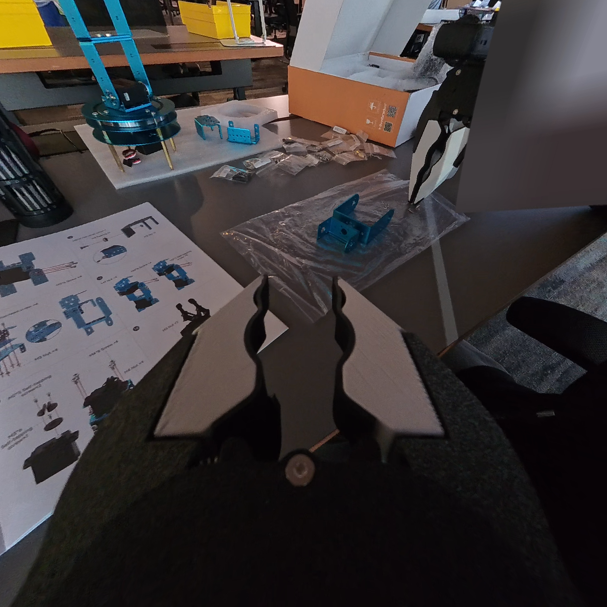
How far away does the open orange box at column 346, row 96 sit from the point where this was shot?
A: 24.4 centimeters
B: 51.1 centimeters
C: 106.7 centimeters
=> B: 51.1 centimeters
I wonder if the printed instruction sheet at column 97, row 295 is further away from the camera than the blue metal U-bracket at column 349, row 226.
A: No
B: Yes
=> A: No
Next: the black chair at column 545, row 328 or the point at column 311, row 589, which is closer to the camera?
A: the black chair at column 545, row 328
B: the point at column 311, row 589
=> B: the point at column 311, row 589
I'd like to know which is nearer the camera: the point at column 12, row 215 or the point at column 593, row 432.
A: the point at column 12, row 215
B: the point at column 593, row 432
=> B: the point at column 593, row 432
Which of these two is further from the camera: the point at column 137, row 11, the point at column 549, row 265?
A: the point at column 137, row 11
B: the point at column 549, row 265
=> A: the point at column 137, row 11
